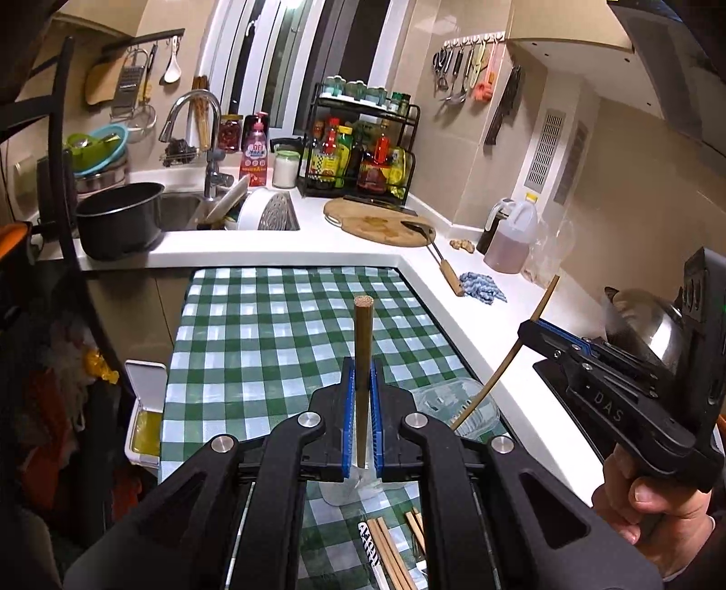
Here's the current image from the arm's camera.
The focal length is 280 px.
Q: What is the distance between the camera and the spot at pixel column 533, row 159? Report lengths in inches.
A: About 28.0 inches from the camera.
Q: Tell me the distance between the camera and the spot at pixel column 272, row 178. Report lengths in inches.
A: The camera is 38.3 inches from the spot at pixel column 272, row 178.
Q: In the actual world, the spot at pixel column 213, row 174 is how far from the spot at pixel column 157, row 396? Report lengths in inches.
A: Approximately 29.0 inches.
